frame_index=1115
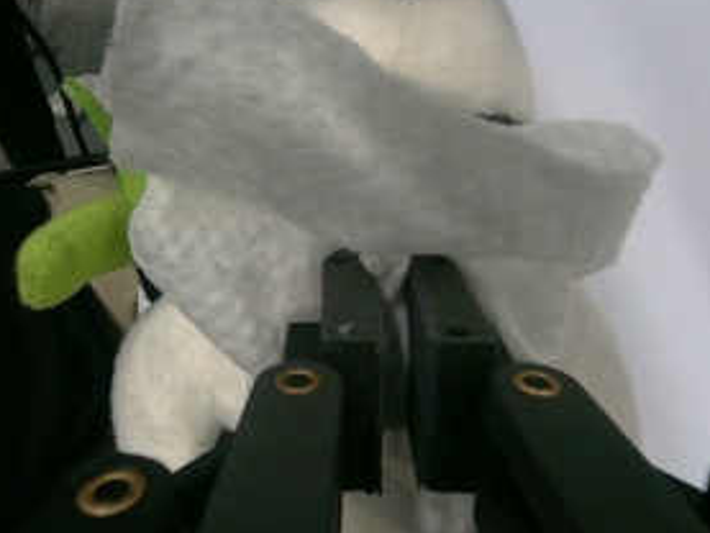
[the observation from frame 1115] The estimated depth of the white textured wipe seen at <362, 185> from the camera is 3.7in.
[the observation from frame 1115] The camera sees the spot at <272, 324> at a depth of 4.1in.
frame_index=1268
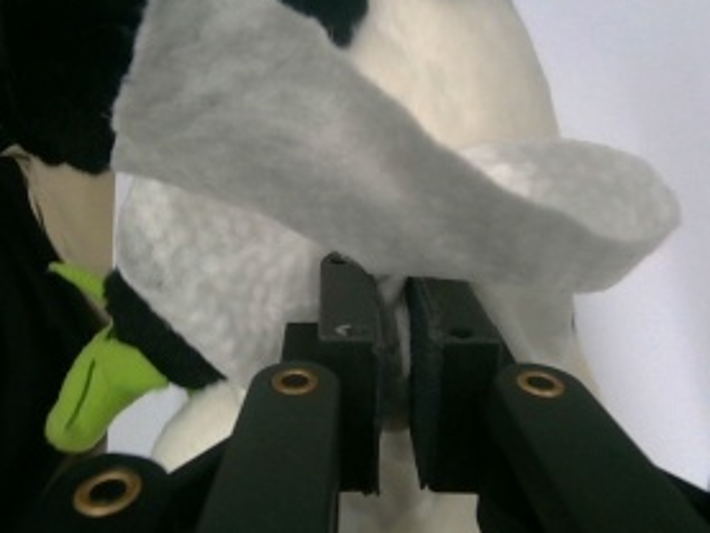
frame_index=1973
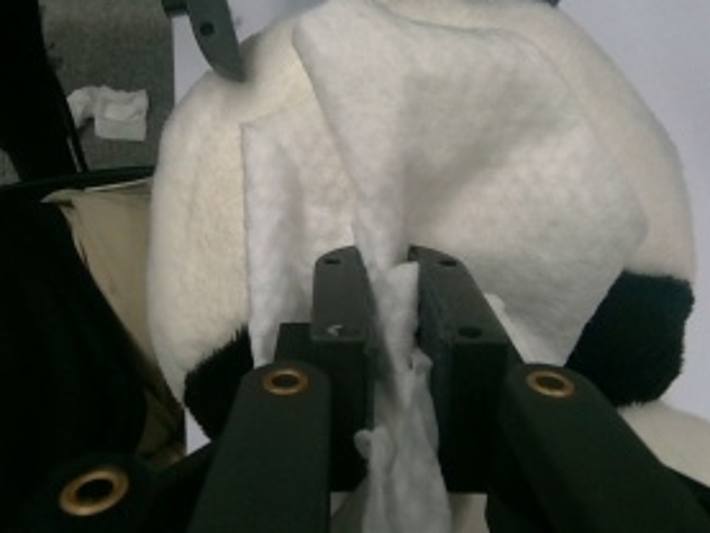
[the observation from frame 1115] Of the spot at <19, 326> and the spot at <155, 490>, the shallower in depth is the spot at <155, 490>.
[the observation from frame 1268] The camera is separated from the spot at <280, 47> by 3.1in.
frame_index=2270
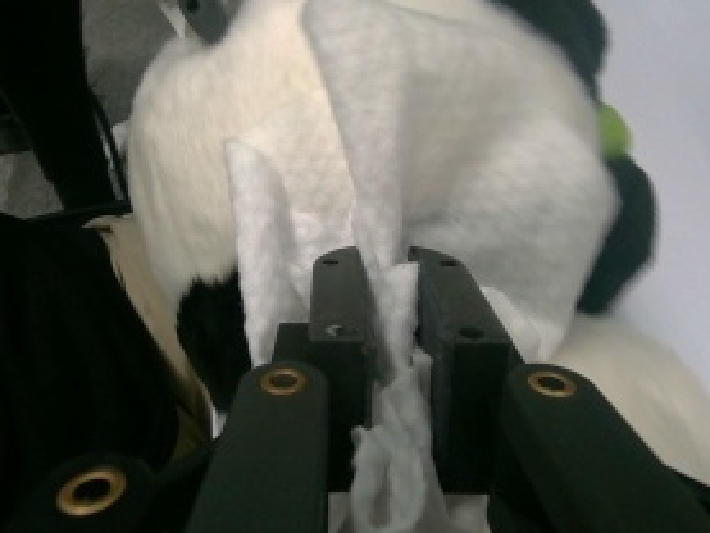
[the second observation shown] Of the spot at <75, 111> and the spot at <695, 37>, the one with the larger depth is the spot at <695, 37>.
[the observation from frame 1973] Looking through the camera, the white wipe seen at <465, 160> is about 4.3in away.
